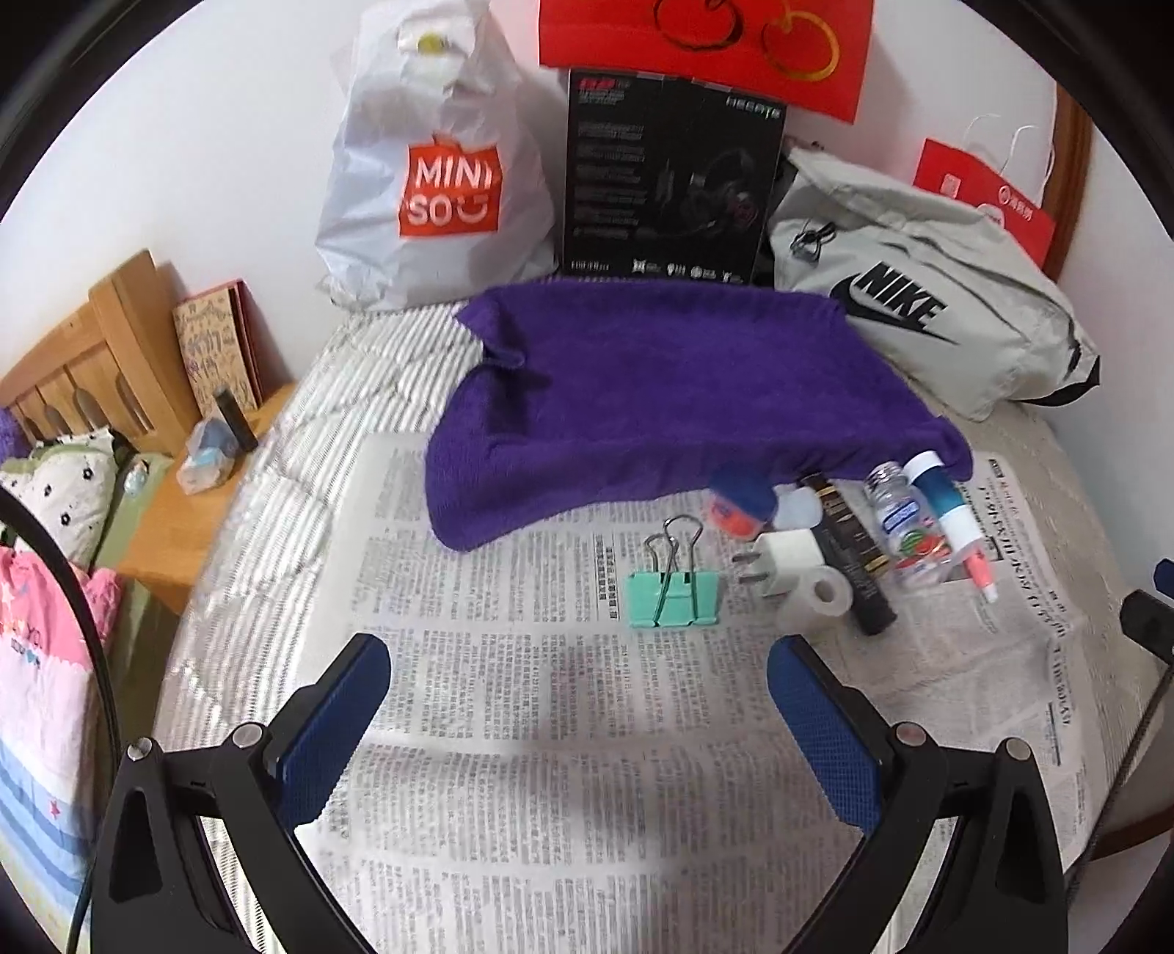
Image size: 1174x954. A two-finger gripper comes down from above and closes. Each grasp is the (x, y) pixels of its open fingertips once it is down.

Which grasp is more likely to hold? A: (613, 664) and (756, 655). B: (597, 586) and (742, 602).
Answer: B

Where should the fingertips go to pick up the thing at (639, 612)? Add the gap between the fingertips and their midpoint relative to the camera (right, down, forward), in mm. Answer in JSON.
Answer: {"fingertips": [[589, 597], [746, 605]], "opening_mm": 77, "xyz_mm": [43, 44, 209]}

